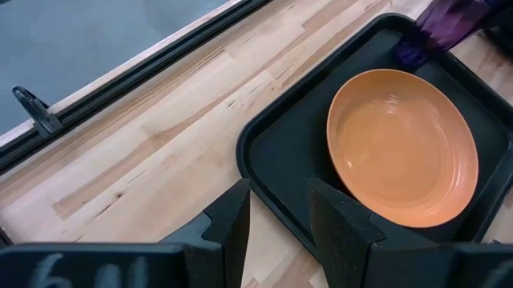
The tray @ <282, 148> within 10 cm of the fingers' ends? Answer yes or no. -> no
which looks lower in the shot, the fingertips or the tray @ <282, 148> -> the fingertips
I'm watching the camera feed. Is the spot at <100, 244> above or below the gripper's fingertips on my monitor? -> below
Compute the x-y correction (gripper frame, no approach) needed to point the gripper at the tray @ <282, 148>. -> 2.5 cm right, 8.0 cm down
